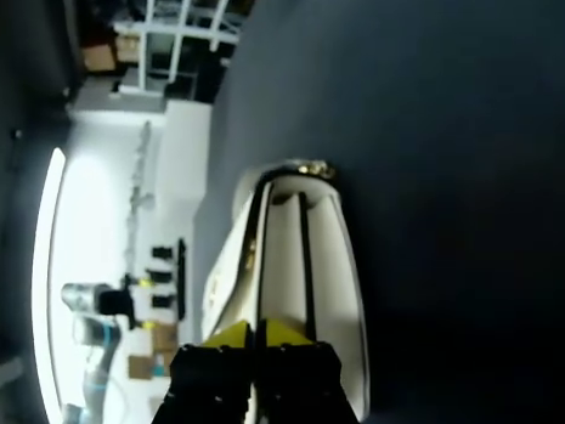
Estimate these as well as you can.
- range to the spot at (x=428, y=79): 3.9 in
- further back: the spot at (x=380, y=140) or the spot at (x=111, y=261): The spot at (x=111, y=261)
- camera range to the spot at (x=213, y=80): 76.2 in
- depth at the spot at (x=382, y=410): 3.8 in
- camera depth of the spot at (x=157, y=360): 87.5 in
